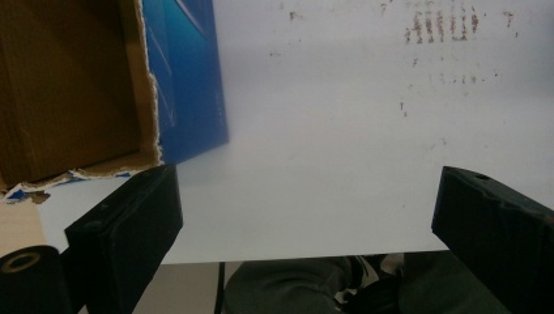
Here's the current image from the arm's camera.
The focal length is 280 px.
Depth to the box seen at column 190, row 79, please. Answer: about 19.2 centimeters
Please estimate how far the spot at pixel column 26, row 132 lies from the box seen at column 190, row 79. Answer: about 10.2 centimeters
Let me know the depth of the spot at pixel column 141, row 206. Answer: about 7.1 centimeters
